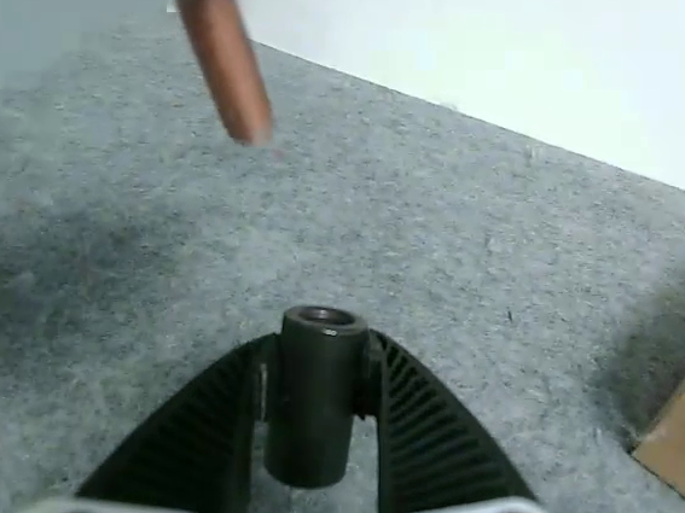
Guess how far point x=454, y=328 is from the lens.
0.274 m.
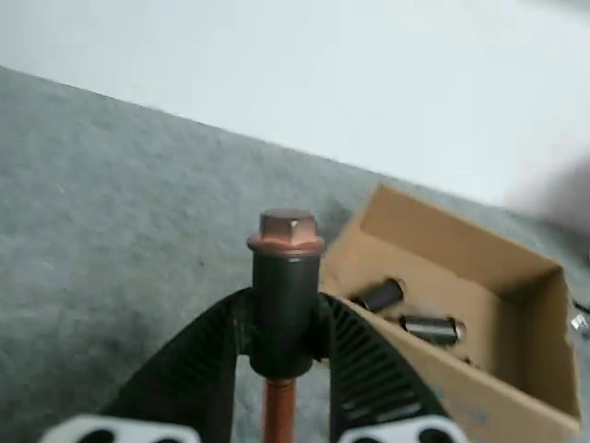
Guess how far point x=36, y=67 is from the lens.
0.446 m.
